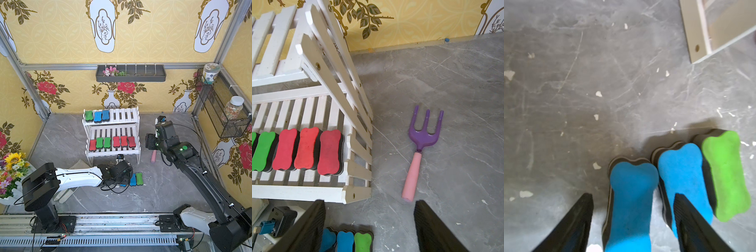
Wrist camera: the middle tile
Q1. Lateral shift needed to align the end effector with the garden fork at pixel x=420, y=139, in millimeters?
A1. 131 mm to the right

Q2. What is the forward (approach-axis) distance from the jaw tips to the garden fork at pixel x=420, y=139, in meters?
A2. 0.241 m

